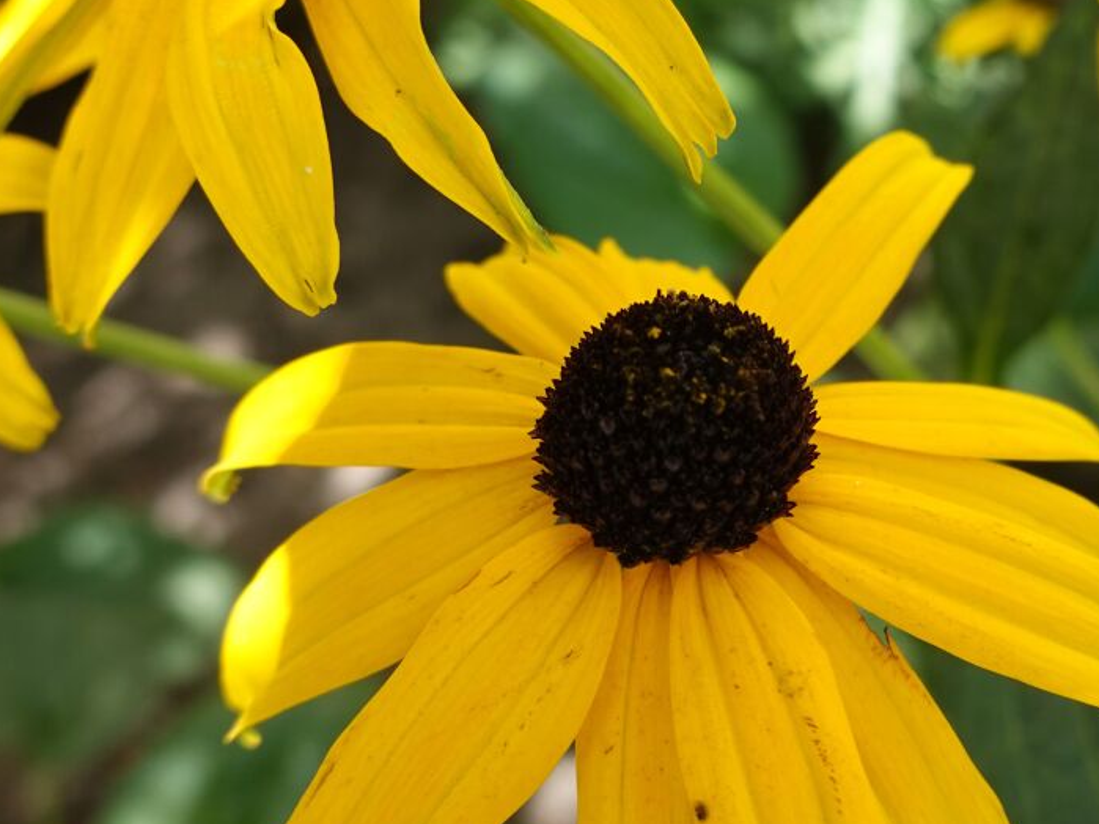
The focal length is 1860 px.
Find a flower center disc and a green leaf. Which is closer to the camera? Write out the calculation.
Flower center disc: at (676, 430), depth ≈ 11.2 cm
Green leaf: at (1025, 198), depth ≈ 14.9 cm
Compare the depths: 11.2 < 14.9
Closer to the camera: flower center disc
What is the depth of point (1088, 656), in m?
0.110
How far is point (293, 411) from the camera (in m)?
0.116
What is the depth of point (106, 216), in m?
0.115
